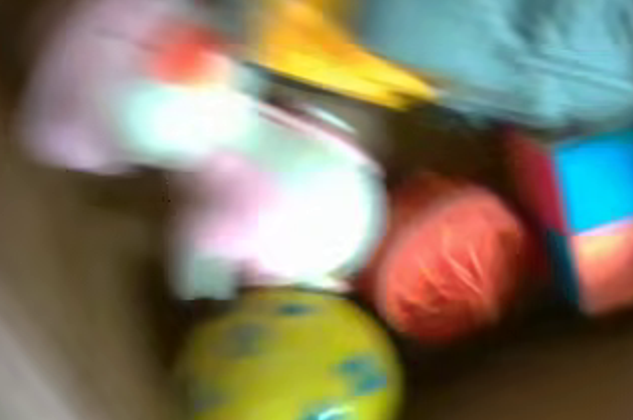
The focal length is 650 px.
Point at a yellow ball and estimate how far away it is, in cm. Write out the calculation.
Position in the image: (289, 365)
Opposite edges: (195, 417), (397, 365)
Size in the image = sqrt((397 - 195)^2 + (417 - 365)^2) = 209 px
True size: about 6.2 cm
Depth = focal length * true size / size in the image = 650 * 6.2 / 209 = 19.3 cm
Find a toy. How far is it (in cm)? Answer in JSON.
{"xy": [631, 193], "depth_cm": 18.2}
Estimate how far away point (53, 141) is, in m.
0.188
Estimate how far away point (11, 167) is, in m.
0.183
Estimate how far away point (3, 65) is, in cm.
20.5
